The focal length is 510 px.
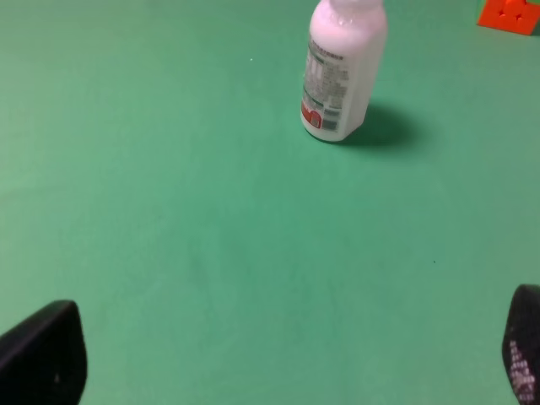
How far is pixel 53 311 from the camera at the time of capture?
114 millimetres

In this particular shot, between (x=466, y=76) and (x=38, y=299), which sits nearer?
(x=38, y=299)

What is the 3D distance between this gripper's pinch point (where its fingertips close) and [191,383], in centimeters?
23.1

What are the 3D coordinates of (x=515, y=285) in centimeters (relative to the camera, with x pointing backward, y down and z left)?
(-38.3, 5.9, -17.8)

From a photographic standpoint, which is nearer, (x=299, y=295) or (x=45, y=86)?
(x=299, y=295)

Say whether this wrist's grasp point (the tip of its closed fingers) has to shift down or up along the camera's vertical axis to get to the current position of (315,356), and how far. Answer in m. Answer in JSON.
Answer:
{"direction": "down", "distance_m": 0.071}

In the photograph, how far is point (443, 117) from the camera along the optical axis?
46.8 centimetres

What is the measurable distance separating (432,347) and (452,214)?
0.11m

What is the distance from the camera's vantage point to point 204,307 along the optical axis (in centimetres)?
35.9

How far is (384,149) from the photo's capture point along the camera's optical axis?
0.44 metres

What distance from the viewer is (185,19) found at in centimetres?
52.3

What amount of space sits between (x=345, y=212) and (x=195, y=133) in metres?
0.15

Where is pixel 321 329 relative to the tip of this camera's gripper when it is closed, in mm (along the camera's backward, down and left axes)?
(-231, 56, -29)

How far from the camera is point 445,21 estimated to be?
54.0 centimetres

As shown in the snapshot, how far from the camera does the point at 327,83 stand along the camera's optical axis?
1.269 feet

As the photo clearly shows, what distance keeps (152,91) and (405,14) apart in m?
0.28

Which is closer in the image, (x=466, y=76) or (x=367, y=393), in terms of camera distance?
(x=367, y=393)

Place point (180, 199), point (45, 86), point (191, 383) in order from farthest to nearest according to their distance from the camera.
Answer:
point (45, 86)
point (180, 199)
point (191, 383)

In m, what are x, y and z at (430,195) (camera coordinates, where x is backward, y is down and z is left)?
(-0.421, -0.008, -0.128)

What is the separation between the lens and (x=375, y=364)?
344mm

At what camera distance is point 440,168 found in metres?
0.44

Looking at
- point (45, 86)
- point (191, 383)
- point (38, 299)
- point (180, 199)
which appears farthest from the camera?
point (45, 86)

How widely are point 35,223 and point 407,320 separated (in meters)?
0.28

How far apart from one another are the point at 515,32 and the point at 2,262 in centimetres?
52.0

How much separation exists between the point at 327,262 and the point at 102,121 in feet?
0.76

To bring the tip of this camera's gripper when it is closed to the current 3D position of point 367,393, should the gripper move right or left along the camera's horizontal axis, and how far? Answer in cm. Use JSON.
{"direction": "right", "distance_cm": 5.7}

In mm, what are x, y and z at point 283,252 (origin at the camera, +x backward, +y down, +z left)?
(-385, 36, -6)
